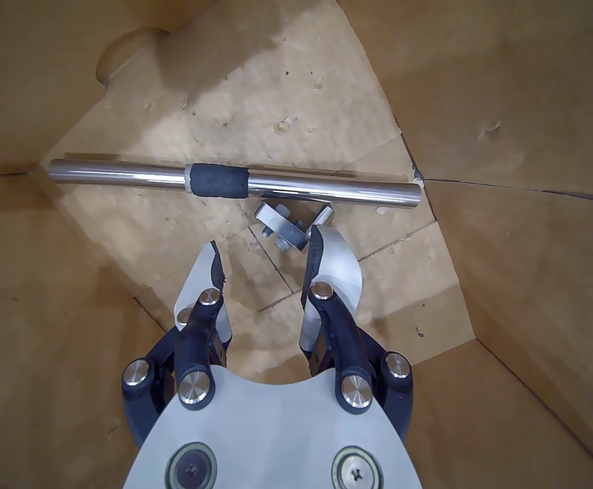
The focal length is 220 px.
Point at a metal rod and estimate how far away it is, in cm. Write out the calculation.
Position in the image: (266, 184)
Endpoints: (247, 182), (420, 197)
Apparent size = sqrt((420 - 247)^2 + (197 - 182)^2) = 174 px
Physical size: about 10.9 cm
Depth = focal length * physical size / apparent size = 220 * 10.9 / 174 = 13.8 cm
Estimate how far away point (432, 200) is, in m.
0.143
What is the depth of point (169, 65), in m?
0.128
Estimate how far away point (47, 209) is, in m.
0.158
